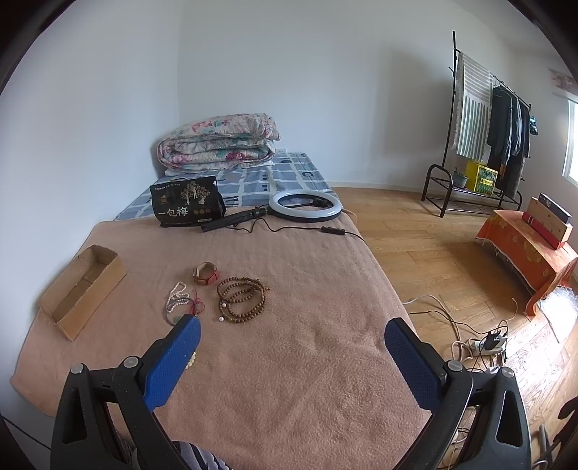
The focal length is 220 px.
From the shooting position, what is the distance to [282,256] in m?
0.544

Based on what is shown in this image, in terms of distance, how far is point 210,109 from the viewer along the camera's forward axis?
139.4 cm

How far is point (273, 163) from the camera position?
4.382 ft

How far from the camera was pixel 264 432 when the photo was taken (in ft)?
0.746

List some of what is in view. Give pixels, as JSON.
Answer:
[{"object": "orange-covered stand", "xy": [531, 250]}, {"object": "clothes rack", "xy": [484, 137]}]

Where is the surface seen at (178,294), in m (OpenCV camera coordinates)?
(-0.242, 0.094, 0.433)

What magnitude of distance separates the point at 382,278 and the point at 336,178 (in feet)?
5.071

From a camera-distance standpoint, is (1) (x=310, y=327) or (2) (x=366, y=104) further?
(2) (x=366, y=104)

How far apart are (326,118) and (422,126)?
95.1 cm

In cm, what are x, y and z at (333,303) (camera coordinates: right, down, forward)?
(8.6, 10.3, 42.6)

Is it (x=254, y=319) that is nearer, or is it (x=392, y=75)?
(x=254, y=319)

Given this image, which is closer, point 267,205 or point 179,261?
point 179,261

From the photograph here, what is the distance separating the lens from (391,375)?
292mm

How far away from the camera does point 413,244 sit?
1193 mm

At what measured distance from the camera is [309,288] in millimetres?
457

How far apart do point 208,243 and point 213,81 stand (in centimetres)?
148.4

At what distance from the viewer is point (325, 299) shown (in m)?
0.434

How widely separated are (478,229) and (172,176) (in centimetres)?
236.3
